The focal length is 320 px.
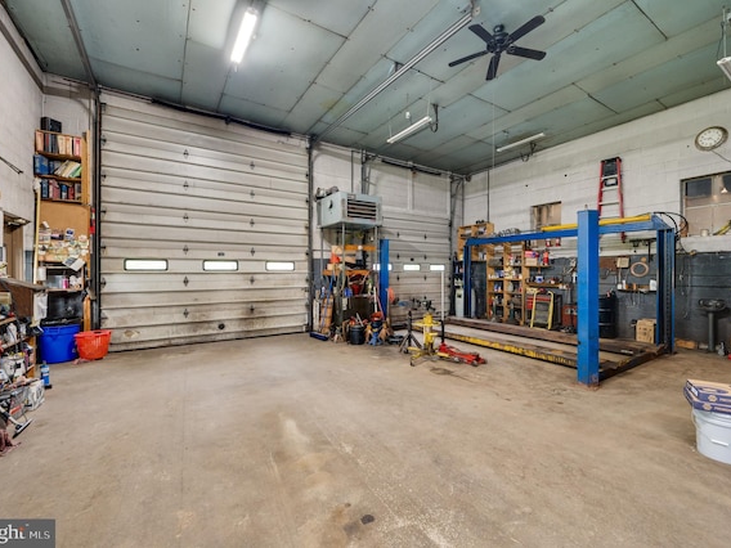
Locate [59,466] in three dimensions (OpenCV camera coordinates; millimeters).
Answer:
(-2139, 1351, 2349)

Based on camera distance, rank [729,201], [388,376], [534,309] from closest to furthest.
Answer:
[388,376] < [729,201] < [534,309]

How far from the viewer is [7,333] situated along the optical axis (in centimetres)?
361

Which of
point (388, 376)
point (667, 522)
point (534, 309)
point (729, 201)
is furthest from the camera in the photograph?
point (534, 309)

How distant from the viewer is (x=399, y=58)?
4.84m

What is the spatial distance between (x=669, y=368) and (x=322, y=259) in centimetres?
659

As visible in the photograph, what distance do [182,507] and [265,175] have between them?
6.37m

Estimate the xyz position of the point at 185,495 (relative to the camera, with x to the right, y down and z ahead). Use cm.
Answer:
(-109, 136, 202)

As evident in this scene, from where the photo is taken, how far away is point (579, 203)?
24.0 feet

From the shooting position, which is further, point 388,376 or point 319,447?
point 388,376

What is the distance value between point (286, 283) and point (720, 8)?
7841mm

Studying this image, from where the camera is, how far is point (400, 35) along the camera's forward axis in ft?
14.3

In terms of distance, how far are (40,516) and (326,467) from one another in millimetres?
1586

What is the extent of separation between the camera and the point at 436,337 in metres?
6.71

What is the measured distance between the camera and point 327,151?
25.9 feet

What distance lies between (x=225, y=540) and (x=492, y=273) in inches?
331

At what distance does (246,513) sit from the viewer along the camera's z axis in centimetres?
185

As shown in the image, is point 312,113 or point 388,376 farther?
point 312,113

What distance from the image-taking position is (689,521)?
1705mm

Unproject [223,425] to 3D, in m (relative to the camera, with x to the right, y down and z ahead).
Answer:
(-1.27, 1.36, 2.95)

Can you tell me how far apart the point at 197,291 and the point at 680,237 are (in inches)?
366

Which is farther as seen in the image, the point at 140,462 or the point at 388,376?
the point at 388,376

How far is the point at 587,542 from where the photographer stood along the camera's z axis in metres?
1.59
